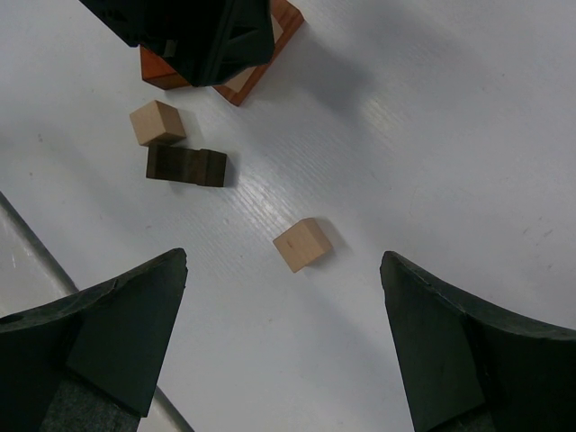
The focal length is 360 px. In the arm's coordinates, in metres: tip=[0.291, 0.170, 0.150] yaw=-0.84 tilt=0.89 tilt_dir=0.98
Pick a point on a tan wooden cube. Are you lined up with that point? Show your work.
Tan wooden cube: pixel (302, 243)
Where the gripper would land, going straight down: (342, 234)
Offset right in the image ≈ -0.024 m
Offset up in the image ≈ -0.006 m
Image right, in the arm's axes = (cos(yaw), sin(yaw)) = (cos(-0.84), sin(-0.84)) = (0.667, -0.745)
Image up, in the arm's axes = (-sin(yaw), cos(yaw)) = (0.745, 0.667)
Move = offset right * image right + offset up * image up = -0.024 * (0.667, -0.745) + (-0.006) * (0.745, 0.667) = (-0.020, 0.014) m
Target = tip + move = (0.291, 0.170) + (-0.020, 0.014) = (0.271, 0.184) m
Length of the move = sqrt((-0.020)^2 + 0.014^2) = 0.024 m
Lined up (within 0.02 m)? 0.024 >= 0.02, so no
